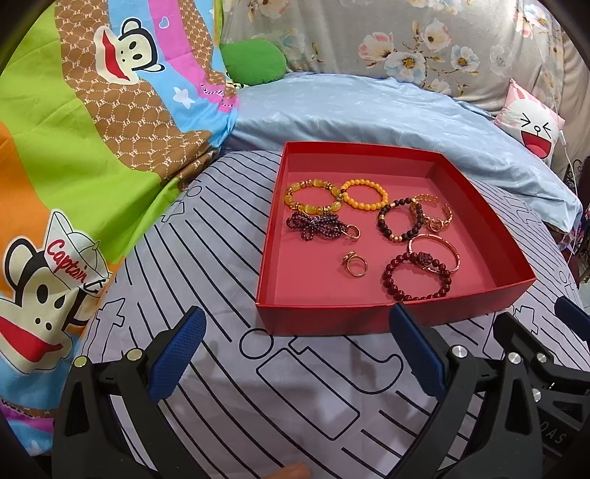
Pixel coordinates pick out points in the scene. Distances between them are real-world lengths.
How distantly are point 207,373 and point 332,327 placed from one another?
0.097m

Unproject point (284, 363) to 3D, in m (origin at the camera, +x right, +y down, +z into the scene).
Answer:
(-0.008, 0.088, 0.143)

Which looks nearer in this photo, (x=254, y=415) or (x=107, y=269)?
(x=254, y=415)

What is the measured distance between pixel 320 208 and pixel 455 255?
16.0 cm

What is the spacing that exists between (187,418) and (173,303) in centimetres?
10.2

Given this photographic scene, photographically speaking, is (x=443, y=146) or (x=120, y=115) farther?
(x=443, y=146)

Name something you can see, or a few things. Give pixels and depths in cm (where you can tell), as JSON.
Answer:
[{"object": "cartoon monkey quilt", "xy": [74, 129]}, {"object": "orange bead bracelet", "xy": [365, 193]}, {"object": "purple bead strand", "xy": [313, 227]}, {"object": "dark bead bracelet", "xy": [398, 219]}, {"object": "shallow red box", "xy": [372, 315], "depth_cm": 12.7}, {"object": "yellow stone bracelet", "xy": [313, 195]}]

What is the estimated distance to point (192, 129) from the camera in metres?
0.370

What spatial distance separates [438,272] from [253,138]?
1.395ft

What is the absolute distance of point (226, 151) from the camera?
46.9cm

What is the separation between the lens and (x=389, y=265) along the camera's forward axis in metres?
0.189

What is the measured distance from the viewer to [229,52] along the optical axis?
703 millimetres

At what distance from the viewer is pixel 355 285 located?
0.610 feet

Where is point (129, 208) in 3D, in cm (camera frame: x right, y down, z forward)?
(-22.3, -4.1, 24.3)

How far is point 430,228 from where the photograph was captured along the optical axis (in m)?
0.228

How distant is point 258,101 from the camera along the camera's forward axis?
526 millimetres

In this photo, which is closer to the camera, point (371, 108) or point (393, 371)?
point (393, 371)

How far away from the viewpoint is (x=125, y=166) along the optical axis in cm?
26.4
